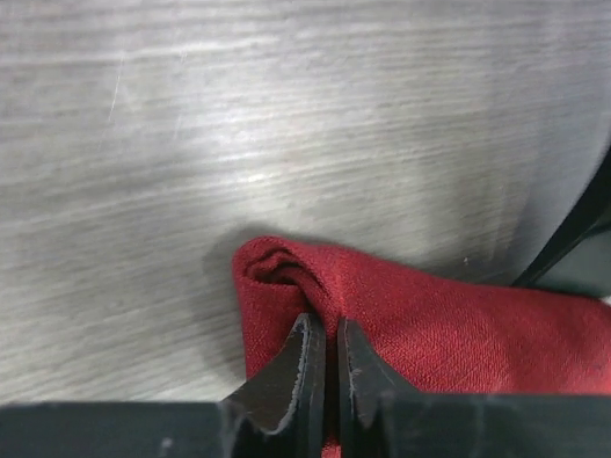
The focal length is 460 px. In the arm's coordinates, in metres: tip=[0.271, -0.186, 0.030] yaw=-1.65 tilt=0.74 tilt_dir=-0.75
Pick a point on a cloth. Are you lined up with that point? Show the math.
Cloth: pixel (456, 336)
Where the gripper would land if lowered straight down: (301, 307)
Offset right in the picture ≈ 0.042 m
Offset up in the picture ≈ -0.008 m
Picture right, in the arm's axes = (cos(yaw), sin(yaw)) = (cos(-1.65), sin(-1.65)) = (-0.079, -0.997)
Picture up, in the arm's axes = (-sin(yaw), cos(yaw)) = (0.997, -0.079)
Move = offset right * picture right + offset up * picture up = 0.042 * (-0.079, -0.997) + (-0.008) * (0.997, -0.079) = (-0.011, -0.041) m
Goal = tip + move = (0.271, -0.186) + (-0.011, -0.041) = (0.260, -0.227) m
Distance to move = sqrt((-0.011)^2 + (-0.041)^2) = 0.042 m
Lined up (within 0.02 m)? 0.042 >= 0.02, so no
